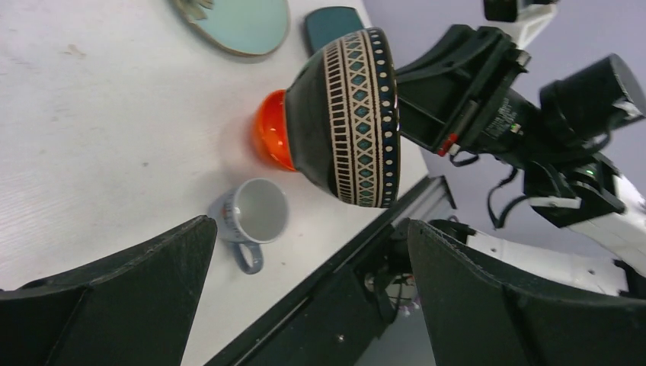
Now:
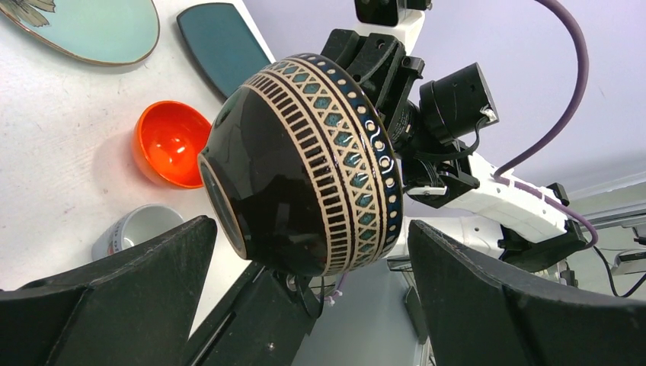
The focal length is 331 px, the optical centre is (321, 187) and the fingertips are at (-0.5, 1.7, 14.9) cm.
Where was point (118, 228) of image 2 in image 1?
[232, 194]
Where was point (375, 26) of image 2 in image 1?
[497, 22]
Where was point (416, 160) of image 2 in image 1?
[534, 164]
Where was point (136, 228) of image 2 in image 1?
[247, 197]
